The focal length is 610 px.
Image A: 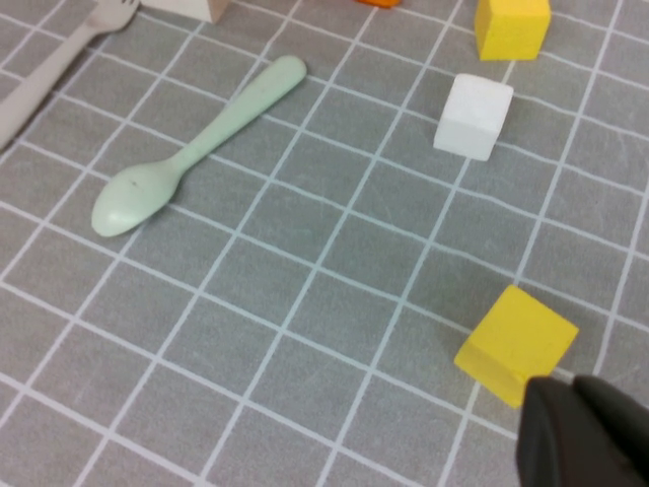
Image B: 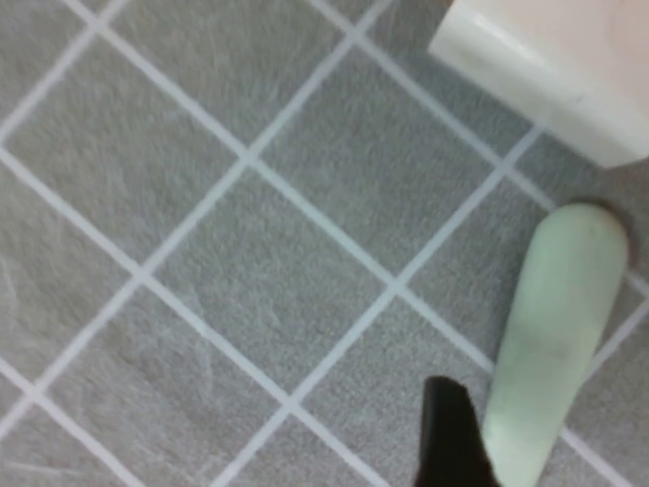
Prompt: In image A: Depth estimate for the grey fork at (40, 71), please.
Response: 37.8 cm

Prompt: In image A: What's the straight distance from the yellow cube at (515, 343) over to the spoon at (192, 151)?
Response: 20.0 cm

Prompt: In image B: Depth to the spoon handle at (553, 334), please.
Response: 15.2 cm

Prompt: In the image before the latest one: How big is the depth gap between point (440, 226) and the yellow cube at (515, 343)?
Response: 6.6 cm

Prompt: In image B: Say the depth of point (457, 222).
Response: 15.1 cm

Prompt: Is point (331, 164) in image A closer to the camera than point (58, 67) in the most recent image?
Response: no

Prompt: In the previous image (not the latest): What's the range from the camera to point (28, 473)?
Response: 27.4 cm

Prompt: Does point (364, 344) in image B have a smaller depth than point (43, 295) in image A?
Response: yes

